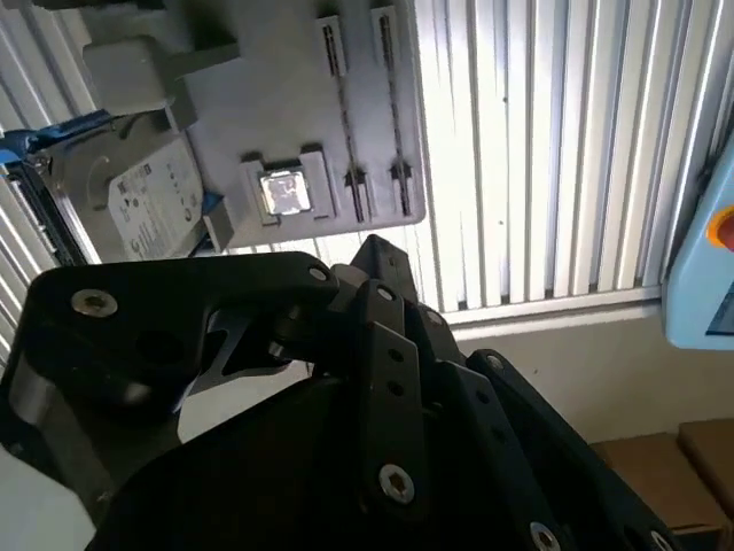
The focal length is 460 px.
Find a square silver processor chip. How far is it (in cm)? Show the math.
Location: (283, 188)
Endpoints: (281, 170), (289, 214)
Size in pixels = √((289 - 281)² + (214 - 170)²) = 45 px
Real size ≈ 3.4 cm
Depth = focal length × real size / size in pixels = 460 × 3.4 / 45 = 34.8 cm
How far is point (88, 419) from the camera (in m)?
0.066
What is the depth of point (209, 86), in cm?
32.1
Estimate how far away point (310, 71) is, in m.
0.314
